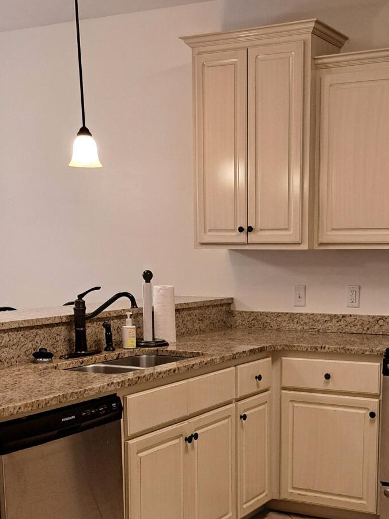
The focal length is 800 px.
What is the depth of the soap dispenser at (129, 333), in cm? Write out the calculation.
Endpoints: (128, 312), (129, 349)
Actual size ≈ 17.7 cm
Size in pixels = √((129 − 128)² + (349 − 312)²) = 37 px
Distance from the camera = focal length × actual size ÷ size in pixels = 800 × 17.7 ÷ 37 = 382.7 cm
